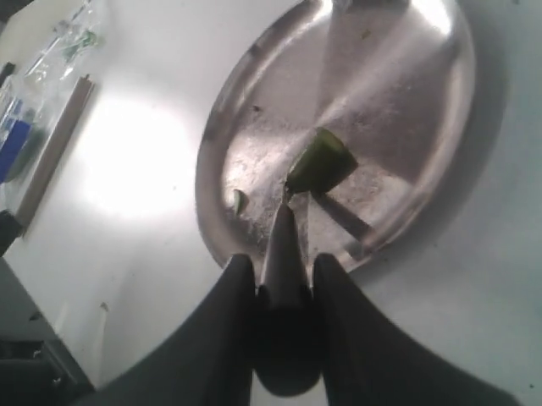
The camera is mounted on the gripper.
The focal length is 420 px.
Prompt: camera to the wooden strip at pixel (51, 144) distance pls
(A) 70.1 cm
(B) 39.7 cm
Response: (A) 70.1 cm

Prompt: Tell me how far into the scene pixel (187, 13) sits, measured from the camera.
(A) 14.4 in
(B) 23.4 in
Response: (B) 23.4 in

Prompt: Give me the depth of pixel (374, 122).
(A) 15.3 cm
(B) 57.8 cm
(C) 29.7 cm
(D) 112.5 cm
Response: (C) 29.7 cm

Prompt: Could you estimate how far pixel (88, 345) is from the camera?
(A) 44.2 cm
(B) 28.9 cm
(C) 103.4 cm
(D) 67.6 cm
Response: (A) 44.2 cm

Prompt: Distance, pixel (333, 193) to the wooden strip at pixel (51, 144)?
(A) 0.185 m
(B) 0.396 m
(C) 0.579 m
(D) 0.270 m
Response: (C) 0.579 m

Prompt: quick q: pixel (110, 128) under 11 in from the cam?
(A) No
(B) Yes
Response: (A) No

